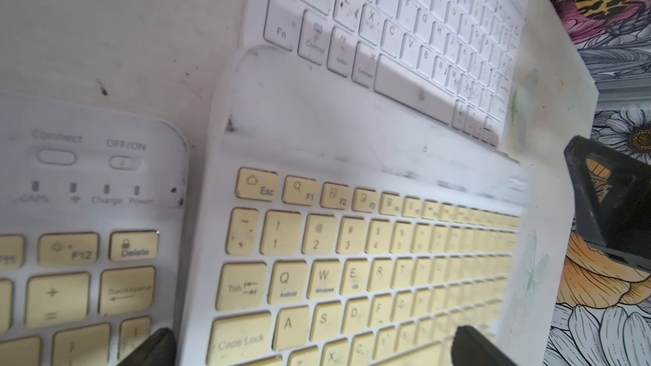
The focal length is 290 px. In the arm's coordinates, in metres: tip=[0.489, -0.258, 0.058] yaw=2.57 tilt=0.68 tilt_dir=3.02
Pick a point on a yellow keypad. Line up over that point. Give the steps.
Yellow keypad: at (360, 272)
Spot straight below the gripper: (294, 320)
Error right in the image ≈ 0.034 m
Error up in the image ≈ 0.008 m
Image right, in the arm's axes = (cos(yaw), sin(yaw)) = (cos(2.57), sin(2.57)) = (-0.841, 0.541)
Image up, in the arm's axes = (-sin(yaw), cos(yaw)) = (-0.541, -0.841)
Move = error right × image right + error up × image up = 0.034 × (-0.841, 0.541) + 0.008 × (-0.541, -0.841) = (-0.033, 0.012) m
Target = tip + move = (0.489, -0.258) + (-0.033, 0.012) = (0.456, -0.246) m
Length of the move = √((-0.033)² + 0.012²) = 0.035 m
Lined up before moving (within 0.02 m)? 0.035 ≥ 0.02, so no
